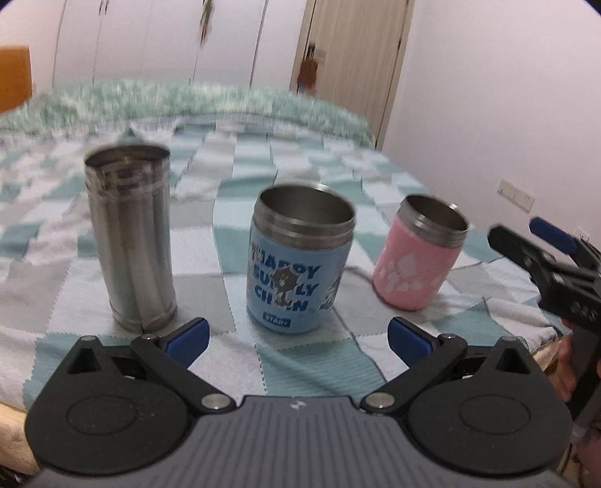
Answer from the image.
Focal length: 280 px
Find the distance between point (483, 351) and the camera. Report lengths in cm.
8.1cm.
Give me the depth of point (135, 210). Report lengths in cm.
15.1cm.
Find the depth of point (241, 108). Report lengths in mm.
868mm.
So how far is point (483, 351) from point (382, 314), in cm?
19.5cm.
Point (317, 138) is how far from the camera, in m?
0.928m.
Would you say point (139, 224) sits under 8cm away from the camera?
No.
